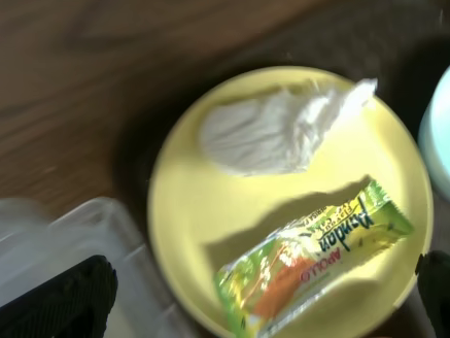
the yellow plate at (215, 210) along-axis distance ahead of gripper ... 0.121 m
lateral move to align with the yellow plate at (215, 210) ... 0.032 m to the left
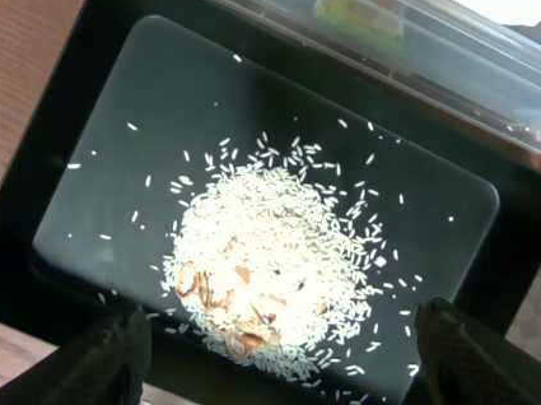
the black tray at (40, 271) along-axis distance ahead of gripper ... 0.118 m
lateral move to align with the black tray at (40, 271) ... 0.138 m to the left
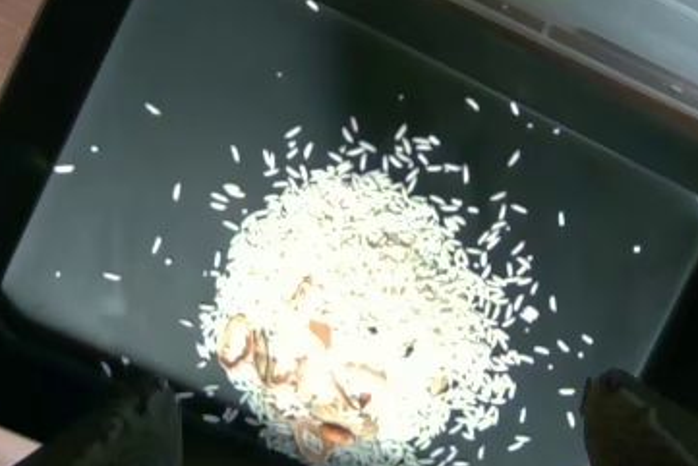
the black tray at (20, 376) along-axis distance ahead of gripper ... 0.103 m
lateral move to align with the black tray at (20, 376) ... 0.130 m to the left
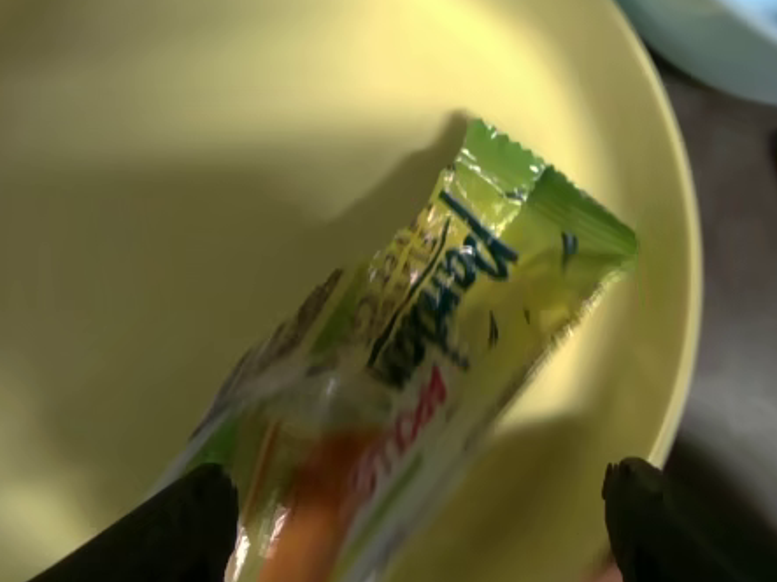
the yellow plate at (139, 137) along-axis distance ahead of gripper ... 0.061 m
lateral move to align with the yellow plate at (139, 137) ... 0.062 m to the left
